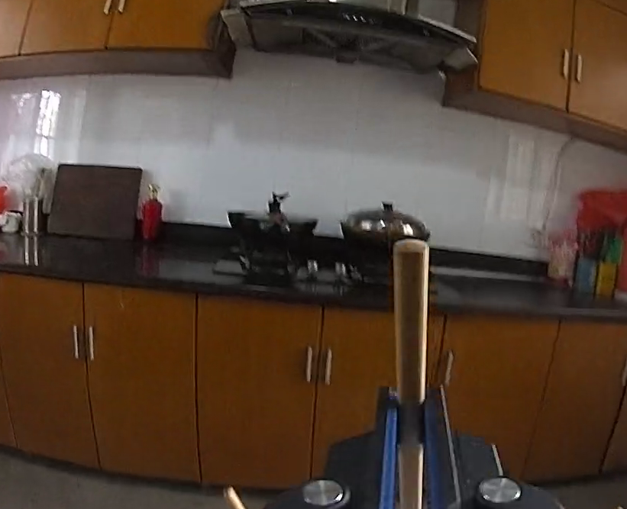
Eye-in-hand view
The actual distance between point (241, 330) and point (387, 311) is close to 0.43 m.
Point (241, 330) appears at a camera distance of 1.35 m.
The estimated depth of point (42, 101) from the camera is 1.79 m.
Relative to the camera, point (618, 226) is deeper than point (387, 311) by 0.30 m.
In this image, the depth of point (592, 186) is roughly 1.89 m.
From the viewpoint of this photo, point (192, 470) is 1.41 m away.
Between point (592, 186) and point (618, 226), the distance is 0.31 m.
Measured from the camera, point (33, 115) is 1.79 m away.
